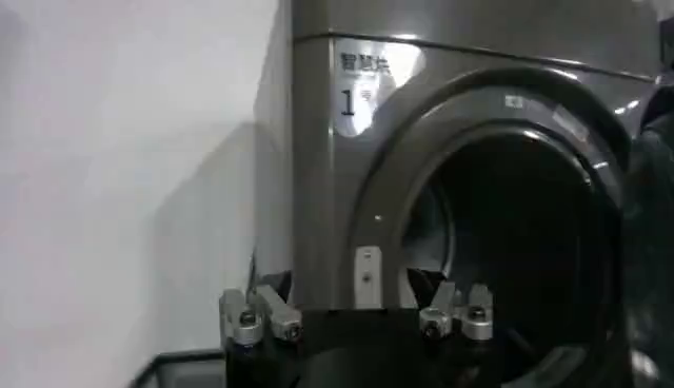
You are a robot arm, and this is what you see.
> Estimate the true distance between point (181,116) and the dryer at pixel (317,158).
32.1in
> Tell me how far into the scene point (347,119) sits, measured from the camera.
16.6in
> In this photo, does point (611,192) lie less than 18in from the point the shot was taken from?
nope
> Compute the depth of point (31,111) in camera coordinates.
37.1in
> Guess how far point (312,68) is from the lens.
16.8in
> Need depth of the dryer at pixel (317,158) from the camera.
16.5in
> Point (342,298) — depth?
16.6in
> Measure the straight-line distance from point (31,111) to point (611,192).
53.6in
